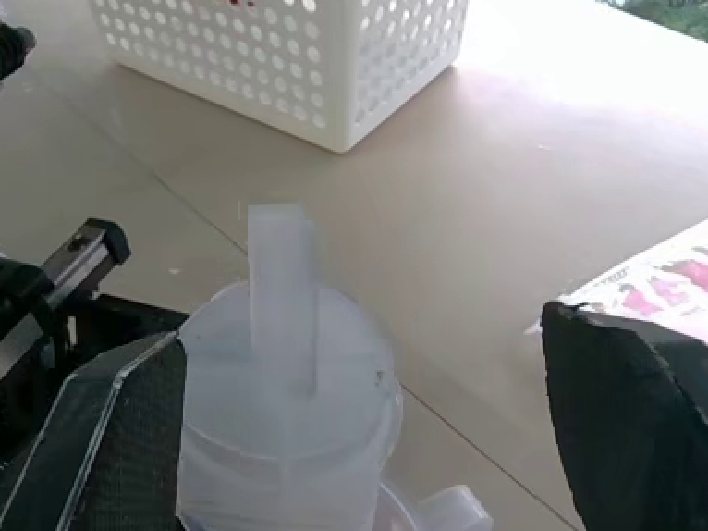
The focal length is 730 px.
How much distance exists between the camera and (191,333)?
0.121m

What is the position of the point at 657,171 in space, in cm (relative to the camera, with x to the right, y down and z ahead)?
(17.3, -5.3, 43.2)

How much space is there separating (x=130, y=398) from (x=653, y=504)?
5.4 cm

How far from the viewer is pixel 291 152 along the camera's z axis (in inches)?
17.41

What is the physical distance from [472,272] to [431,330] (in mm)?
44

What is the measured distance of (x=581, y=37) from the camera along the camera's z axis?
54.2 centimetres

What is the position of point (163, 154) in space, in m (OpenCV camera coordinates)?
(-0.117, -0.068, 0.444)

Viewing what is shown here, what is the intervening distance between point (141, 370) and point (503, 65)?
0.472 metres

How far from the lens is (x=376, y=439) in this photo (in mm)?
125

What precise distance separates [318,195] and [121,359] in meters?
0.337

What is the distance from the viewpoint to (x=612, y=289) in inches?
13.84

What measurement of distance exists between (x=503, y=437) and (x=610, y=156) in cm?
21.1

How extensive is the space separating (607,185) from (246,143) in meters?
0.212

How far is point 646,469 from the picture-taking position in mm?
74

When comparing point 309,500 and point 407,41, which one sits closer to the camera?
point 309,500

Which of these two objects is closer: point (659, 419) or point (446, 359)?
point (659, 419)

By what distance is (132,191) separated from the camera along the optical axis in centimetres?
41.8

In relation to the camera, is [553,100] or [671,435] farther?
[553,100]

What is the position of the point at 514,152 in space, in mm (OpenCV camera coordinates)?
(95, -66, 443)

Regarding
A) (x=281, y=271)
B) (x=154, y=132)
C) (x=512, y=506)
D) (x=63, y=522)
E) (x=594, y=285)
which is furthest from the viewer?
(x=154, y=132)

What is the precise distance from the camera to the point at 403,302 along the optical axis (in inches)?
14.16

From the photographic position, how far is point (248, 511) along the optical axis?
0.124 metres

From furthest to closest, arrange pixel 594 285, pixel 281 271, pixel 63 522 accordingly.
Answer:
pixel 594 285 > pixel 281 271 > pixel 63 522
